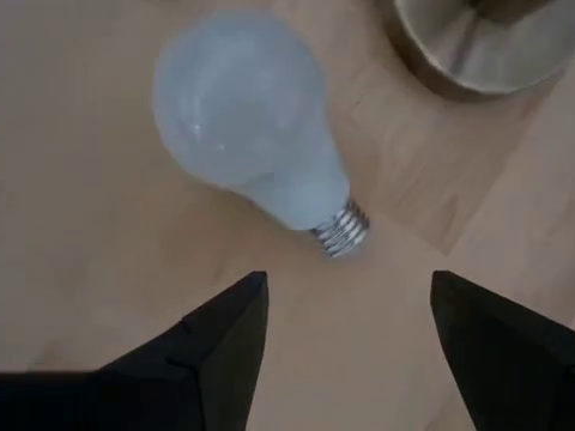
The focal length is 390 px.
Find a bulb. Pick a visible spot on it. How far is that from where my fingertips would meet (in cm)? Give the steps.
Where the fingertips would meet: pixel (351, 287), depth: about 11.0 cm
Bulb: pixel (249, 120), depth: about 11.5 cm
Forward = object depth - fingertip depth = 11.5 - 11.0 = 0.5 cm
Right of the fingertips: about -3.0 cm
Down from the fingertips: about -4.8 cm
Distance = sqrt(forward^2 + right^2 + down^2) = sqrt(0.5^2 + (-3.0)^2 + (-4.8)^2) = 5.7 cm
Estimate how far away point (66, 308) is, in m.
0.160
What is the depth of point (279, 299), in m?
0.177
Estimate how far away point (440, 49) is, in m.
0.160
